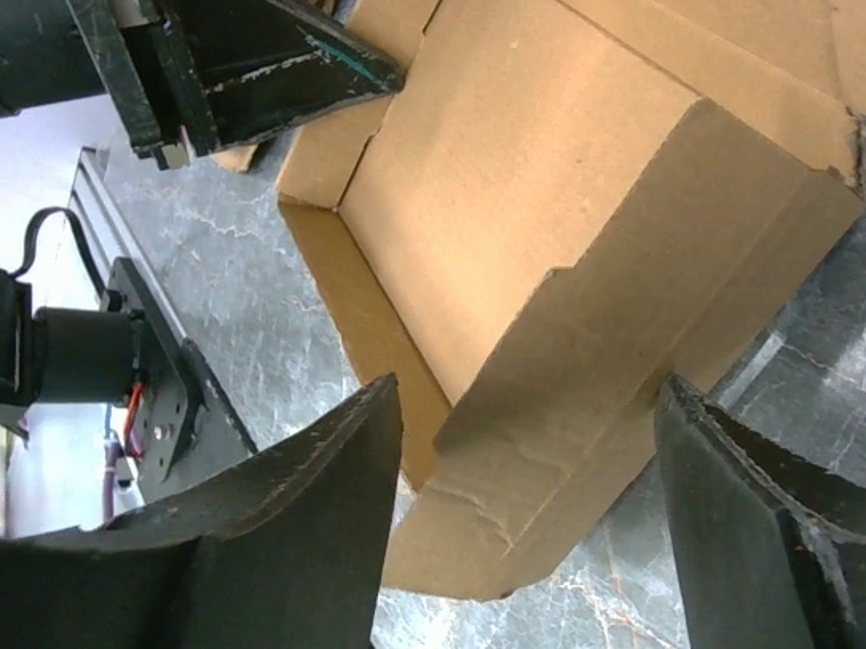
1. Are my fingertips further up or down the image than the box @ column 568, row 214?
down
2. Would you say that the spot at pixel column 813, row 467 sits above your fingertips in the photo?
no
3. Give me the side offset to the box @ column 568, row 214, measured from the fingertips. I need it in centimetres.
1.2 right
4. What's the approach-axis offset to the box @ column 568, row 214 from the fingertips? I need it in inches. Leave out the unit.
3.1
